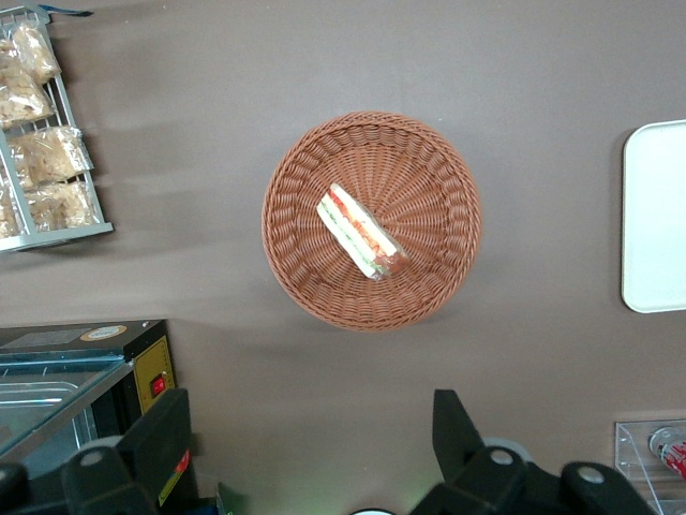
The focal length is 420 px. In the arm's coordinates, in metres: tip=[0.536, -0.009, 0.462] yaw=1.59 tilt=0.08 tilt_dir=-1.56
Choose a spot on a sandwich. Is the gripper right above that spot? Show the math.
Sandwich: pixel (360, 231)
Where the gripper would land: (355, 259)
Gap right in the picture ≈ 0.006 m
Gap up in the picture ≈ 0.032 m
Picture right, in the arm's axes = (cos(yaw), sin(yaw)) = (cos(1.59), sin(1.59)) = (-0.019, 1.000)
Picture up, in the arm's axes = (-sin(yaw), cos(yaw)) = (-1.000, -0.019)
Move = gap right × picture right + gap up × picture up = 0.006 × (-0.019, 1.000) + 0.032 × (-1.000, -0.019) = (-0.032, 0.005) m
Target = tip + move = (0.536, -0.009) + (-0.032, 0.005) = (0.504, -0.004) m
Distance to move = √((-0.032)² + 0.005²) = 0.032 m
Lined up (within 0.02 m)? 0.032 ≥ 0.02, so no
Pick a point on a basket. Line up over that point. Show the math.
Basket: pixel (295, 268)
Where the gripper would land: (355, 259)
Gap right in the picture ≈ -0.092 m
Gap up in the picture ≈ -0.027 m
Picture right, in the arm's axes = (cos(yaw), sin(yaw)) = (cos(1.59), sin(1.59)) = (-0.019, 1.000)
Picture up, in the arm's axes = (-sin(yaw), cos(yaw)) = (-1.000, -0.019)
Move = gap right × picture right + gap up × picture up = -0.092 × (-0.019, 1.000) + (-0.027) × (-1.000, -0.019) = (0.029, -0.091) m
Target = tip + move = (0.536, -0.009) + (0.029, -0.091) = (0.565, -0.100) m
Distance to move = √(0.029² + (-0.091)²) = 0.096 m
Lined up before moving (within 0.02 m)? 0.096 ≥ 0.02, so no
